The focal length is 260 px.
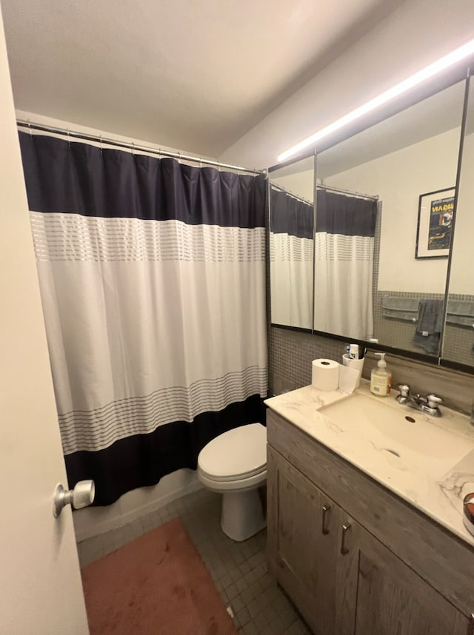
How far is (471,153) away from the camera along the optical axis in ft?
2.96

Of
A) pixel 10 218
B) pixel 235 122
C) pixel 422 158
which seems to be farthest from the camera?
pixel 235 122

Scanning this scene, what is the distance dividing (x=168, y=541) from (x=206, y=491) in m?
0.40

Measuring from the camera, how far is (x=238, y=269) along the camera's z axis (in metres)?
1.76

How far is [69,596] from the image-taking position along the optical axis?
647 mm

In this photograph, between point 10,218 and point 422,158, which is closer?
point 10,218

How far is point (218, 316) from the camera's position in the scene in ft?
5.67

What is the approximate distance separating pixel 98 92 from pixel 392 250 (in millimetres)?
1599

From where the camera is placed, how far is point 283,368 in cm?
184

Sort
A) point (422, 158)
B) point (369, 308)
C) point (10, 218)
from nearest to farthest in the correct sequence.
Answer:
point (10, 218) → point (422, 158) → point (369, 308)

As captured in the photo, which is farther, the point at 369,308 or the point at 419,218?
the point at 369,308

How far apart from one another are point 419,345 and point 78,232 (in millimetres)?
1656

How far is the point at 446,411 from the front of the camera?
1022mm

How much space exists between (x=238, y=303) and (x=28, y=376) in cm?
136

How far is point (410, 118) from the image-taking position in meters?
1.04

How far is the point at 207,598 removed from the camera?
1216mm

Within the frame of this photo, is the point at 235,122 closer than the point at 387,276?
No

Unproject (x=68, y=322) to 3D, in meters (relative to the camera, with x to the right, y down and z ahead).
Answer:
(-0.86, 0.02, 1.31)

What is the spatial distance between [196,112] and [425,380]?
5.79 ft

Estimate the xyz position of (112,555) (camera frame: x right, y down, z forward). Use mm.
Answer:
(-687, 1319, 1421)

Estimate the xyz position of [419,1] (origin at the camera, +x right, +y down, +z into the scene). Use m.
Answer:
(0.59, -1.02, 0.83)

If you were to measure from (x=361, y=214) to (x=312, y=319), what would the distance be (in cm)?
61

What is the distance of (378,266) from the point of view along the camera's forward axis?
1.25 metres
